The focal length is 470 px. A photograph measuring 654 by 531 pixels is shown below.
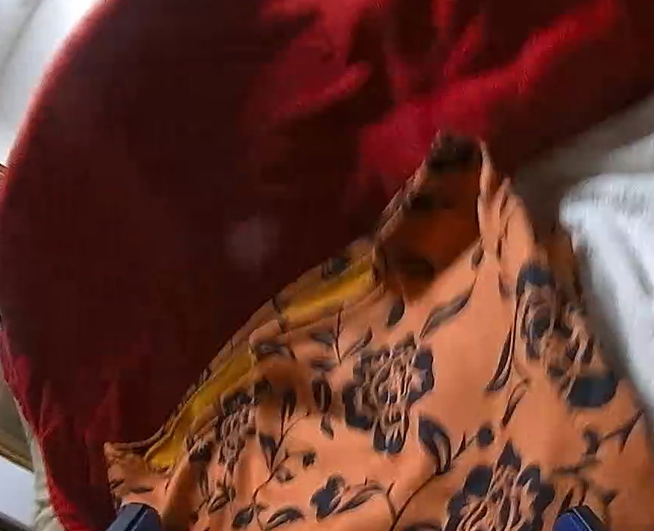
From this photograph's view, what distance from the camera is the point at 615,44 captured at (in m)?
0.210

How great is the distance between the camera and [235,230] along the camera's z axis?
1.230 feet

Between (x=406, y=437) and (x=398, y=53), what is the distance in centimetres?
25.0

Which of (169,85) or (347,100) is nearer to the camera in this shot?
(347,100)

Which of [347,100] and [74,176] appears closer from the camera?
[347,100]

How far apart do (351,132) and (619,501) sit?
28.4 centimetres

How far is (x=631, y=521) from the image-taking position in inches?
3.87

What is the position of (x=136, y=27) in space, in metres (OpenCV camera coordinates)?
(-0.198, -0.262, 0.420)

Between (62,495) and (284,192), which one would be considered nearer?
(284,192)

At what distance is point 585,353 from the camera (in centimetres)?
14.1

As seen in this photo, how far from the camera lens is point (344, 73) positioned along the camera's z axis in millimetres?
330

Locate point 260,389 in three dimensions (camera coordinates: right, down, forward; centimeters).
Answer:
(-4.4, 8.0, 29.4)

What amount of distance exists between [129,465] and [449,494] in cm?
36.0

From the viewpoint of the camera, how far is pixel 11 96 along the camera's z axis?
334.9cm

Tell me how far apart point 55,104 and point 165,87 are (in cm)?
15.8

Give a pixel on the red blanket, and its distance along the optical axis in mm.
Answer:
[346,29], 326 mm

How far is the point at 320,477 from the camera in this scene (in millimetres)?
220

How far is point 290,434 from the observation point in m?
0.261
